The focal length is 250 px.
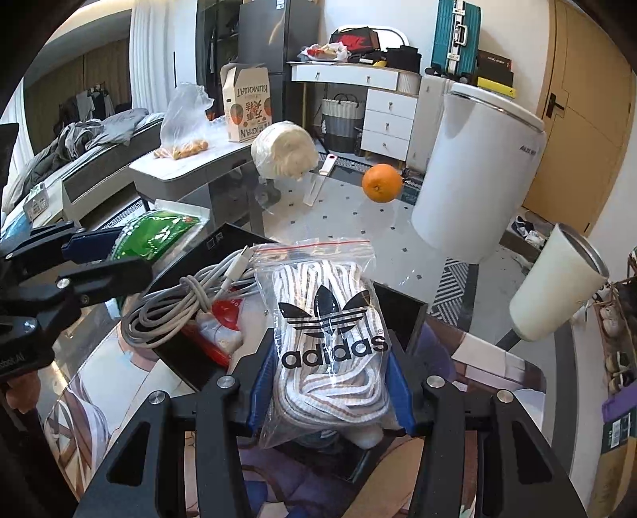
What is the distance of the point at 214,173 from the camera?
0.765m

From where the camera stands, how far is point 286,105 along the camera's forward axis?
158.6 centimetres

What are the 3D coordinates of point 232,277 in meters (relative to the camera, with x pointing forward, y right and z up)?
(0.141, -0.060, -0.001)

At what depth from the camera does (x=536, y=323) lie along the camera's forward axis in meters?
0.194

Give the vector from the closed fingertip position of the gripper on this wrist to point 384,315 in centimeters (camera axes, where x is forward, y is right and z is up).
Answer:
(4.4, 3.8, 0.8)

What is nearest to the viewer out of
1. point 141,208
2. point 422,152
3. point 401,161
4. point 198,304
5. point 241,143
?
point 198,304

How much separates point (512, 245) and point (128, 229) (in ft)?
1.688

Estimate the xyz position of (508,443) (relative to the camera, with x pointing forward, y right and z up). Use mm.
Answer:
(44, 52, -49)

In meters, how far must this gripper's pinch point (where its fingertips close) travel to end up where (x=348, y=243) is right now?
0.065

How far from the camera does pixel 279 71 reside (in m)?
1.368

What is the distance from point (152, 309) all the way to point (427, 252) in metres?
0.312

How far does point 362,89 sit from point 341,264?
75.36 inches

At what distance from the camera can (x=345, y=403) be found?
84mm

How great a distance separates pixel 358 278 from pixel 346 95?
2.046m

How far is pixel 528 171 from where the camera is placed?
0.202 m

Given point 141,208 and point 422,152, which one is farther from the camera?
point 422,152

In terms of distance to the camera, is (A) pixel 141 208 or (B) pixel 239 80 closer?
(B) pixel 239 80

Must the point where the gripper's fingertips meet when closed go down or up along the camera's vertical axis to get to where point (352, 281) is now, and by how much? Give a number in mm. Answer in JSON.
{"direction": "up", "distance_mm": 34}

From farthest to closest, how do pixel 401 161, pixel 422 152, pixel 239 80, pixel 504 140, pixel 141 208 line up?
1. pixel 401 161
2. pixel 422 152
3. pixel 141 208
4. pixel 239 80
5. pixel 504 140

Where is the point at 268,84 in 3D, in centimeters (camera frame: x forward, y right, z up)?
(78.7, -26.5, 82.2)

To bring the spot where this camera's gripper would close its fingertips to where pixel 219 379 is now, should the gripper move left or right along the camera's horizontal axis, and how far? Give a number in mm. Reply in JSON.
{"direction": "left", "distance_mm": 41}

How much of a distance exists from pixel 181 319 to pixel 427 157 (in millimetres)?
1682

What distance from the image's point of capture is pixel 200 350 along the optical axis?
0.176 metres

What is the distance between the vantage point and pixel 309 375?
9.2 cm

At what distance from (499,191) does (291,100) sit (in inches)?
77.60

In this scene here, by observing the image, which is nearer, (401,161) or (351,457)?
(351,457)

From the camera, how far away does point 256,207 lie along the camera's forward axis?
350 millimetres
